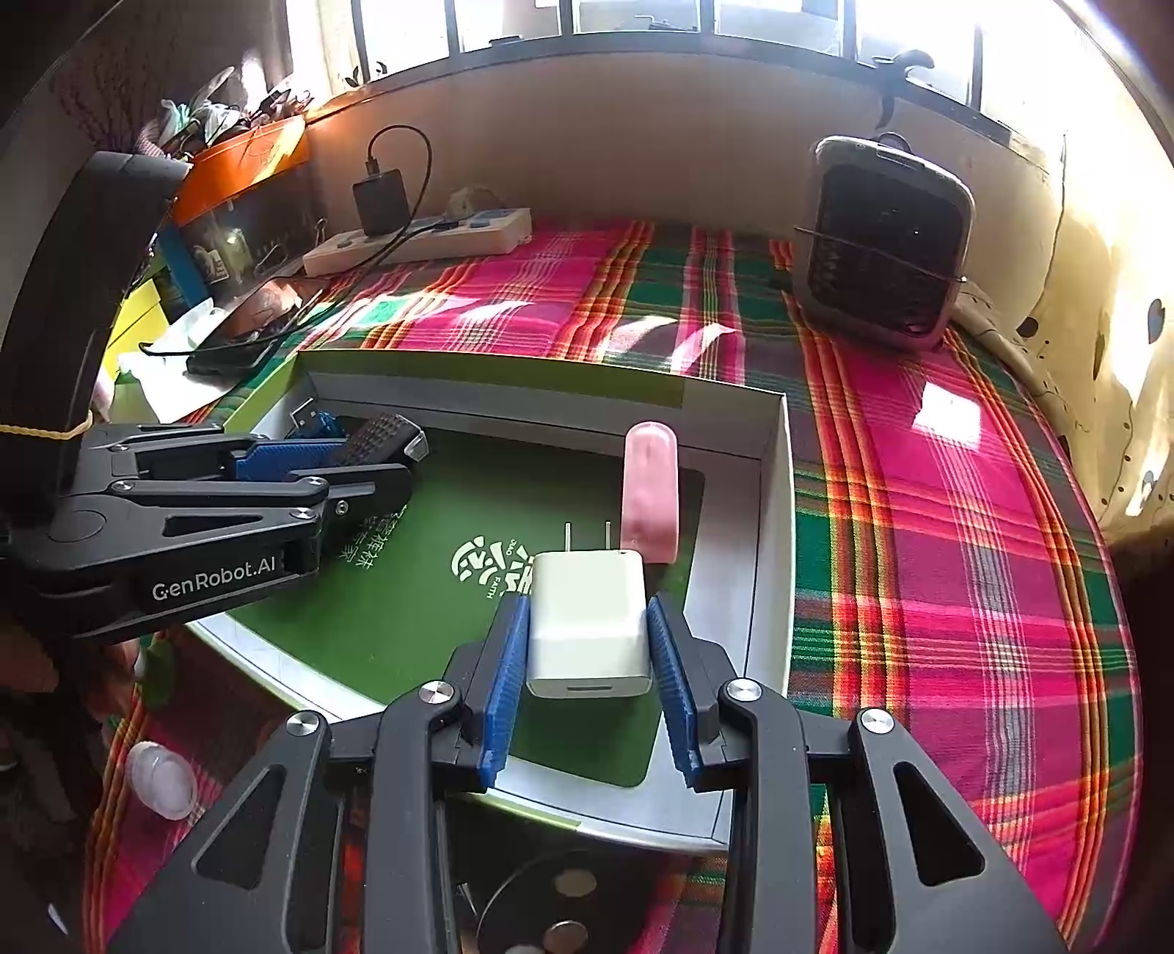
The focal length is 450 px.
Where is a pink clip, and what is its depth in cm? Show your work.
Position in the image: (650, 492)
Edges: (622, 493), (678, 493)
Apparent size = 678 - 622 = 56 px
Actual size ≈ 1.8 cm
Distance = focal length × actual size / apparent size = 450 × 1.8 / 56 = 14.5 cm
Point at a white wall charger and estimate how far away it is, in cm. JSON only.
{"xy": [588, 624], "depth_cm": 11.6}
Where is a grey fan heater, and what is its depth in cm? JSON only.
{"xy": [888, 243], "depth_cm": 19.7}
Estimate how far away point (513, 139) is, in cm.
37.6
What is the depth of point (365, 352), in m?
0.193
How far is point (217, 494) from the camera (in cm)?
9.0
